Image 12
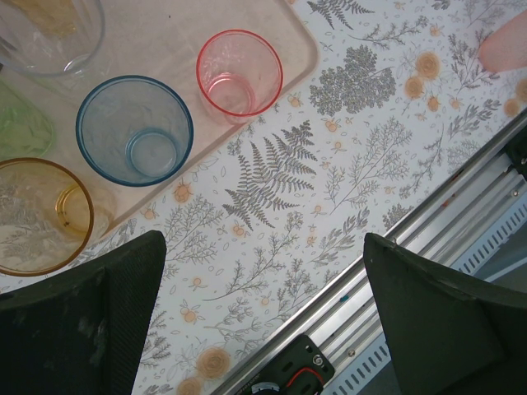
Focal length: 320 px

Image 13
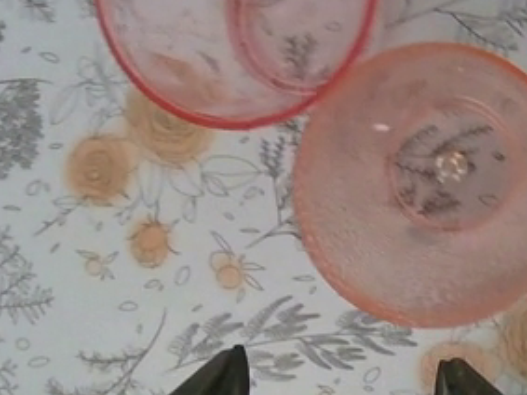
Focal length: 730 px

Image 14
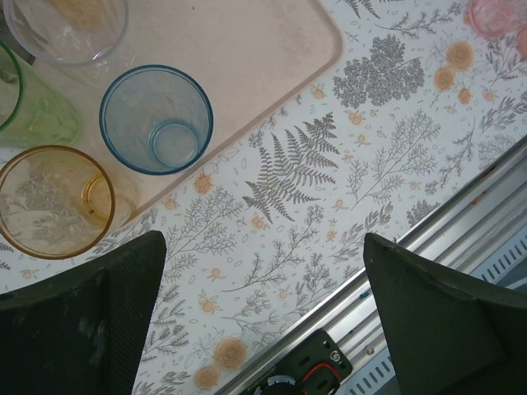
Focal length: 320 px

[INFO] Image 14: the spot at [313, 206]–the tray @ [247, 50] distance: 209 millimeters.
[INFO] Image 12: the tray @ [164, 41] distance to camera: 377 millimeters.
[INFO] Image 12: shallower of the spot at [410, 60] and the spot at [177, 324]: The spot at [177, 324].
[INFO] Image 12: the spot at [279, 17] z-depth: 408 millimeters.
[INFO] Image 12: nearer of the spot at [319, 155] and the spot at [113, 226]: The spot at [113, 226].
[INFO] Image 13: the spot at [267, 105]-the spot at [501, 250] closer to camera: The spot at [501, 250].
